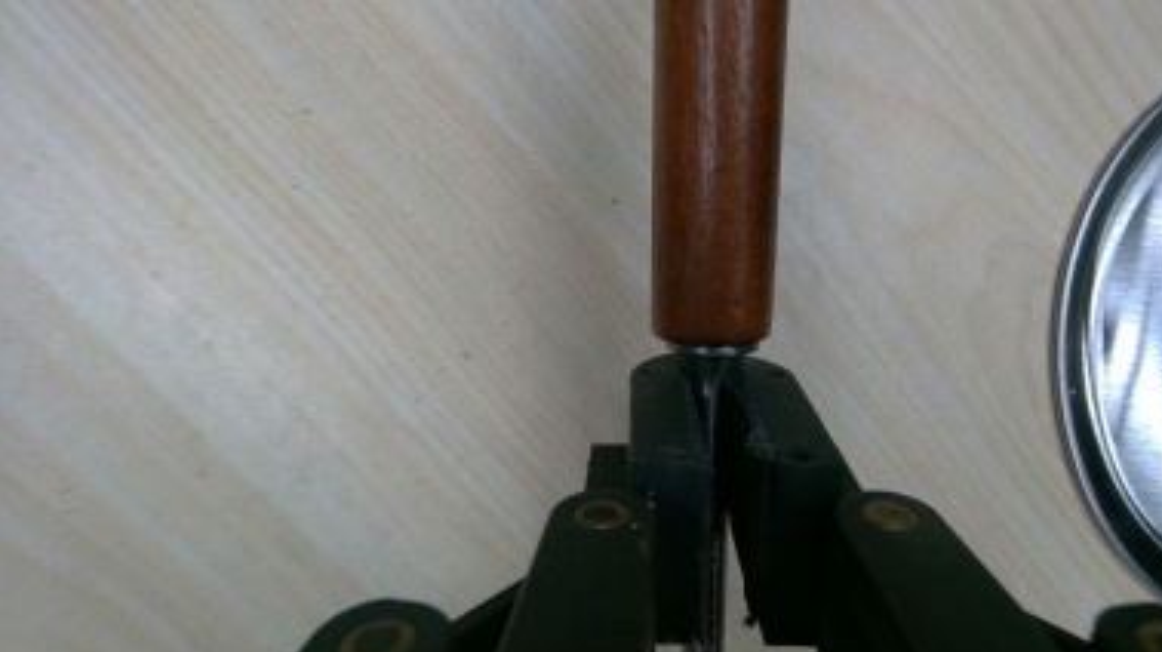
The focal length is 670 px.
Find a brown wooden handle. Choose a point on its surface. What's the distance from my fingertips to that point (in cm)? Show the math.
Where the fingertips would meet: at (699, 420), depth ≈ 11.2 cm
Brown wooden handle: at (717, 38), depth ≈ 8.0 cm
Ahead = object depth − fingertip depth = 8.0 − 11.2 = -3.2 cm
Right of the fingertips ≈ 0.0 cm
Down from the fingertips ≈ -4.8 cm
Straight-line distance = √(ahead² + right² + down²) = √((-3.2)² + 0.0² + (-4.8)²) = 5.8 cm
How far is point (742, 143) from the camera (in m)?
0.083
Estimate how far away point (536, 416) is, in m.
0.133
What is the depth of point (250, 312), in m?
0.123
